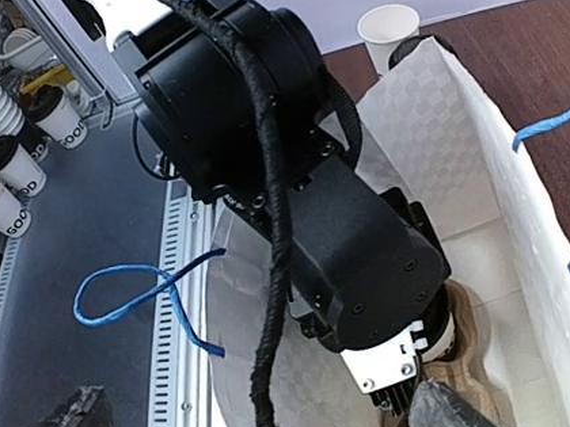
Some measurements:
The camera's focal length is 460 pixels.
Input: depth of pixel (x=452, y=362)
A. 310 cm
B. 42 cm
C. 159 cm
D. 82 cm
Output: B. 42 cm
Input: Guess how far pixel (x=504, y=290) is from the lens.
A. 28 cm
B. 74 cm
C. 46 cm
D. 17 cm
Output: C. 46 cm
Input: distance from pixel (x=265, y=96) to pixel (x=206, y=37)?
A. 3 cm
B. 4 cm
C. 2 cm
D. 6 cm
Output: B. 4 cm
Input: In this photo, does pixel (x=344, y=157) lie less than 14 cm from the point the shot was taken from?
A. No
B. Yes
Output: A. No
